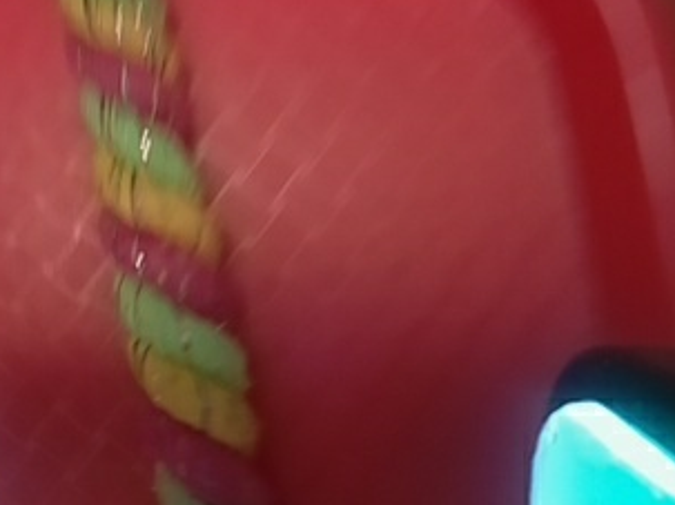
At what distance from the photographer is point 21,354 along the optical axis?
11.7cm

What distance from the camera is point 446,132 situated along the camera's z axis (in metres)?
0.134

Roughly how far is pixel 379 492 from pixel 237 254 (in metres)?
0.046

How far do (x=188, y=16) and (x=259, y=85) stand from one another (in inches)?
0.71

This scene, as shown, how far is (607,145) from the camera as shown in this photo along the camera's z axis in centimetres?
13.4

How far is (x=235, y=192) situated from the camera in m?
0.127

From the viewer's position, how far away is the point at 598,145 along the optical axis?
0.135 m

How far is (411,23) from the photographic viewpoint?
134 millimetres

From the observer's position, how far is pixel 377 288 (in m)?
0.130

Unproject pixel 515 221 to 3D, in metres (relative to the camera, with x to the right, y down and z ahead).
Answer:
(0.031, -0.006, 0.135)

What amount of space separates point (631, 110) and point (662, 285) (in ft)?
0.097

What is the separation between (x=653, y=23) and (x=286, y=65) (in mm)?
63

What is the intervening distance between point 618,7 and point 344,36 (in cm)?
4.7

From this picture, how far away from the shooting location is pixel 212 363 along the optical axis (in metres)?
0.113

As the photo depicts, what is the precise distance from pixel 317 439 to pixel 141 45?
7.1 centimetres

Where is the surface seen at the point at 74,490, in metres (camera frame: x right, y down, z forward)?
(-0.042, 0.039, 0.117)

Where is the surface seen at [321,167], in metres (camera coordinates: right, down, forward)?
(-0.002, -0.015, 0.130)

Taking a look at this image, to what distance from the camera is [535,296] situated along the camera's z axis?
13.5 cm
